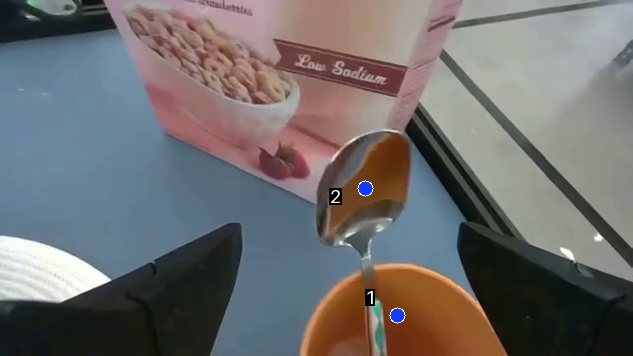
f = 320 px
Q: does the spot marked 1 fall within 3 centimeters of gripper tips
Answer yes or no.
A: No
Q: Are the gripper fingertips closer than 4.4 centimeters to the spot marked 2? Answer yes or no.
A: Yes
